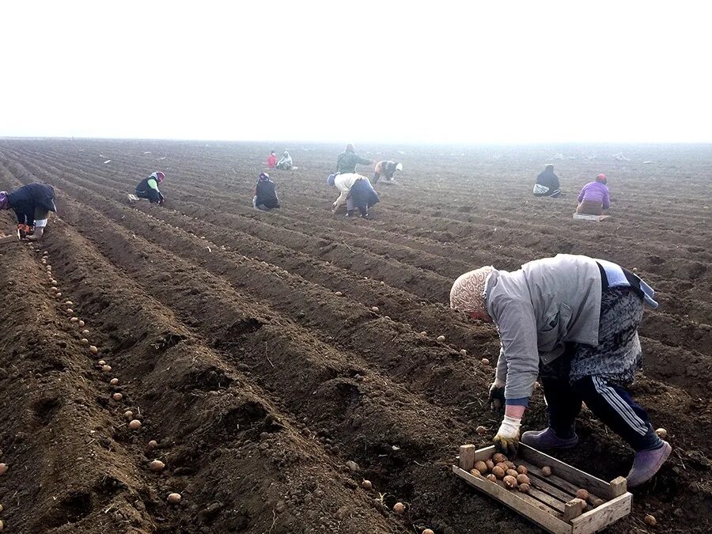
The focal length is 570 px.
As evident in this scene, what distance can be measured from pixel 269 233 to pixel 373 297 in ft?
14.9

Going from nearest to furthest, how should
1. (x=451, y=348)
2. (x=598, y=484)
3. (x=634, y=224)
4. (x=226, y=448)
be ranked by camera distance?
(x=598, y=484) < (x=226, y=448) < (x=451, y=348) < (x=634, y=224)

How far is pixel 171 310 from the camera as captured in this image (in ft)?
22.3

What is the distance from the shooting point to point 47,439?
4051 mm

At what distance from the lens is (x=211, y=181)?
2045 centimetres

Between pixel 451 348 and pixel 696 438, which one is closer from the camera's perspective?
pixel 696 438

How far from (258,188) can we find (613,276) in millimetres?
11394

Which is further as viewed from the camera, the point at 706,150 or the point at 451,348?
the point at 706,150

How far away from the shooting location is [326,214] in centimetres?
1325

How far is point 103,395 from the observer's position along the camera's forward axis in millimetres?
4773

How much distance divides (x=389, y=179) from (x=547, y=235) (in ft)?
33.4

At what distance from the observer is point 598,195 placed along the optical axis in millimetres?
12031

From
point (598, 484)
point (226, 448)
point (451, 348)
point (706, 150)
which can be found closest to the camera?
point (598, 484)

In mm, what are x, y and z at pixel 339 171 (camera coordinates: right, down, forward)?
(-478, -2821, 16656)

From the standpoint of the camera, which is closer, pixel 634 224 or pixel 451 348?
pixel 451 348

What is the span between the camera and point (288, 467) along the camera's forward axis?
3.71 m

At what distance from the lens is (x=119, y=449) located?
159 inches

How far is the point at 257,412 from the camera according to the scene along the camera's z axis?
4.38 m

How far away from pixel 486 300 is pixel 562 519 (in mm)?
1262

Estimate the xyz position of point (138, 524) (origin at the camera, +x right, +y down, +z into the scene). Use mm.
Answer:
(-1263, 1496, 3287)

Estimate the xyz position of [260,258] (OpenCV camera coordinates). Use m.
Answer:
(-1.58, -0.14, 9.38)

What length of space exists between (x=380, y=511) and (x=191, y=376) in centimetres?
223

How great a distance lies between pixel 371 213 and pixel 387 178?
6786 millimetres
